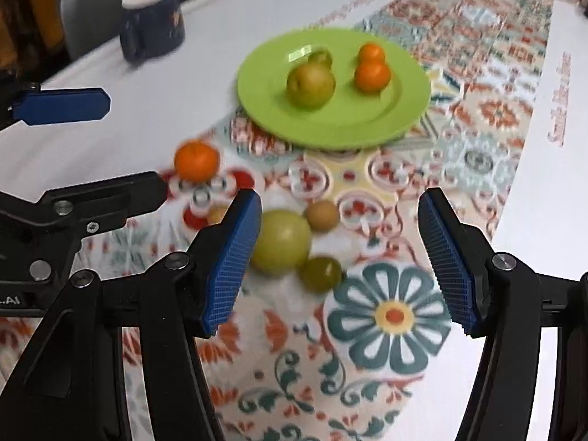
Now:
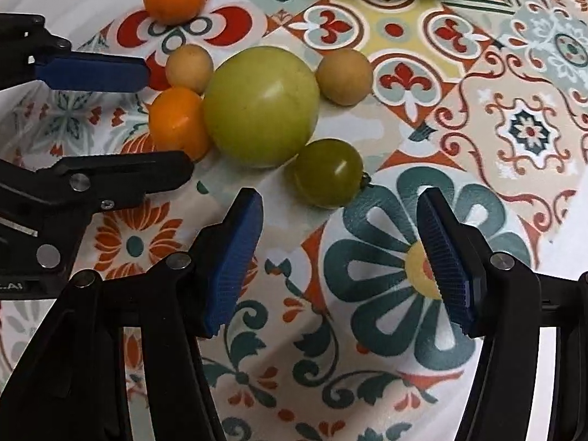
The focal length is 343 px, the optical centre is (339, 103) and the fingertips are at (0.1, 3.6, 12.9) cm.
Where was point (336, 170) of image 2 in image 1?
[326, 270]
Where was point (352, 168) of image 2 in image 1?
[335, 268]
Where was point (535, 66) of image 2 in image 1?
[448, 182]
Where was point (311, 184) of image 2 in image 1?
[313, 279]
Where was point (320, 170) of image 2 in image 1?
[317, 271]
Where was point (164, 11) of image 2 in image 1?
[192, 175]
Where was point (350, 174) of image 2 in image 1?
[335, 271]
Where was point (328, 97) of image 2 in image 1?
[315, 228]
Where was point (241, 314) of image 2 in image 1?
[284, 358]
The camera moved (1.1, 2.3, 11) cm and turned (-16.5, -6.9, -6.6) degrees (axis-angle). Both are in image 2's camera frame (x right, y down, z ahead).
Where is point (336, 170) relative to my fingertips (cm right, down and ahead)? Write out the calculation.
Match in image 1: (326, 270)
Lens distortion: too large to triangulate
Depth by eye: about 12.7 cm
Right of the camera = (x - centre x) * depth / focal length = (336 - 339) * 12.7 / 343 = -0.1 cm
Down from the camera = (y - centre y) * depth / focal length = (170 - 103) * 12.7 / 343 = 2.5 cm
Offset = (right, down, depth) - fingertips = (-0.1, 2.5, 12.7) - (0.1, 3.6, 12.9) = (-0.2, -1.1, -0.2) cm
Between the fingers? maybe
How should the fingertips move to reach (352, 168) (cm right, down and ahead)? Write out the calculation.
Match in image 1: (335, 268)
Lens distortion: too large to triangulate
Depth by eye: about 12.9 cm
Right of the camera = (x - centre x) * depth / focal length = (352 - 339) * 12.9 / 343 = 0.5 cm
Down from the camera = (y - centre y) * depth / focal length = (168 - 103) * 12.9 / 343 = 2.4 cm
Offset = (right, down, depth) - fingertips = (0.5, 2.4, 12.9) - (0.1, 3.6, 12.9) = (0.4, -1.2, 0.0) cm
Between the fingers? maybe
